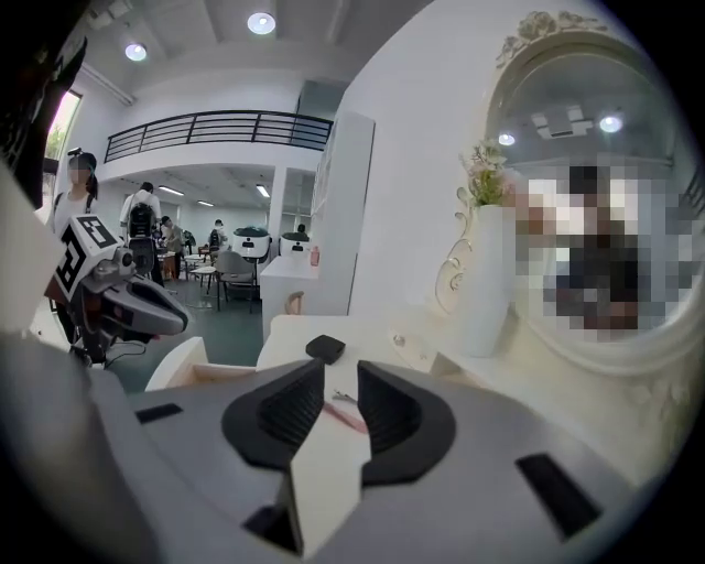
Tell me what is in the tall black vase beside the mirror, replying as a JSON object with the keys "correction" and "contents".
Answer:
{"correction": "The vase is white, not black.", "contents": "flowers with green foliage"}
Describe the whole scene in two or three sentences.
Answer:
A gripper with black ridged fingers reaches over a cream dressing table that has an ornate mirror, a white vase of flowers and a partly open drawer. Behind it is a bright, white-walled room with a railed balcony, where several people stand among chairs and tables. Another gripper-like device with a black-and-white marker is visible at the left.
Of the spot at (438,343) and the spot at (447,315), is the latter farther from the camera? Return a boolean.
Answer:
True
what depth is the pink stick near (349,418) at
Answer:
19.6 cm
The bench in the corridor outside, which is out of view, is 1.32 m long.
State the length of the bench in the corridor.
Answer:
1.32 m
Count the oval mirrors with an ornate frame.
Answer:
One mirror
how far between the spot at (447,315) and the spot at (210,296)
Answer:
286.7 cm
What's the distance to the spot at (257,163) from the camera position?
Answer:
245.1 cm
